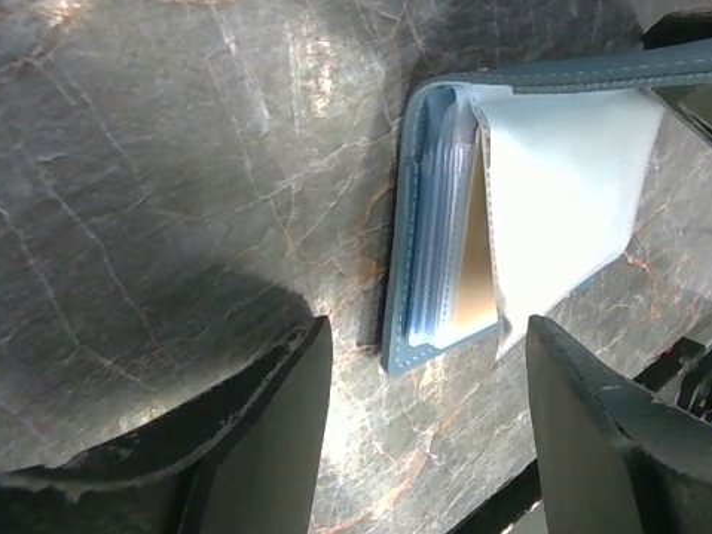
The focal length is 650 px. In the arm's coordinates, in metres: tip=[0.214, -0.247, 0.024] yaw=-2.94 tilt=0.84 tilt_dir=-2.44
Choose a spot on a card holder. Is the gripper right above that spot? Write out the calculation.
Card holder: pixel (528, 137)
Going straight down, the gripper lands at: (382, 304)
Offset right in the picture ≈ 0.040 m
Offset up in the picture ≈ 0.036 m
Picture right, in the arm's axes = (cos(yaw), sin(yaw)) = (cos(-2.94), sin(-2.94)) = (-0.980, -0.200)
Picture up, in the arm's axes = (-sin(yaw), cos(yaw)) = (0.200, -0.980)
Move = offset right × picture right + offset up × picture up = 0.040 × (-0.980, -0.200) + 0.036 × (0.200, -0.980) = (-0.032, -0.043) m
Target = tip + move = (0.214, -0.247) + (-0.032, -0.043) = (0.182, -0.290) m
Distance to move = √((-0.032)² + (-0.043)²) = 0.054 m
Lined up (within 0.02 m)? 0.054 ≥ 0.02, so no
